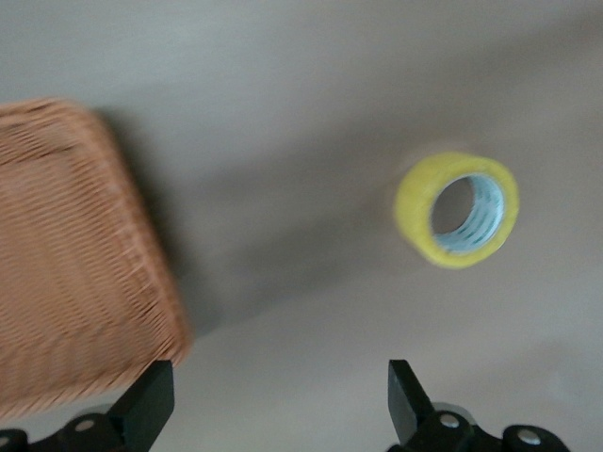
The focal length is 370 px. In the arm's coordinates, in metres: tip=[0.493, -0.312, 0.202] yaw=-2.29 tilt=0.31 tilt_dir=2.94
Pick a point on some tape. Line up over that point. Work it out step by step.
Tape: pixel (459, 249)
Going straight down, the gripper lands at: (259, 220)
Offset right in the picture ≈ 0.192 m
Offset up in the picture ≈ -0.029 m
Picture right, in the arm's axes = (cos(yaw), sin(yaw)) = (cos(-2.29), sin(-2.29)) = (-0.659, -0.752)
Picture up, in the arm's axes = (-sin(yaw), cos(yaw)) = (0.752, -0.659)
Move = offset right · picture right + offset up · picture up = 0.192 · (-0.659, -0.752) + (-0.029) · (0.752, -0.659) = (-0.148, -0.125) m
New position = tip + move = (0.493, -0.312) + (-0.148, -0.125) = (0.345, -0.437) m
Length of the move = √((-0.148)² + (-0.125)²) = 0.194 m
Lined up to begin with (within 0.02 m)? 0.194 ≥ 0.02, so no
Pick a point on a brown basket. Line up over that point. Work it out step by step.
Brown basket: pixel (90, 310)
Going straight down, the gripper lands at: (259, 220)
Offset right in the picture ≈ -0.173 m
Offset up in the picture ≈ -0.082 m
Picture right, in the arm's axes = (cos(yaw), sin(yaw)) = (cos(-2.29), sin(-2.29)) = (-0.659, -0.752)
Picture up, in the arm's axes = (-sin(yaw), cos(yaw)) = (0.752, -0.659)
Move = offset right · picture right + offset up · picture up = -0.173 · (-0.659, -0.752) + (-0.082) · (0.752, -0.659) = (0.052, 0.184) m
New position = tip + move = (0.493, -0.312) + (0.052, 0.184) = (0.545, -0.128) m
Length of the move = √(0.052² + 0.184²) = 0.191 m
Lined up to begin with (within 0.02 m)? 0.191 ≥ 0.02, so no
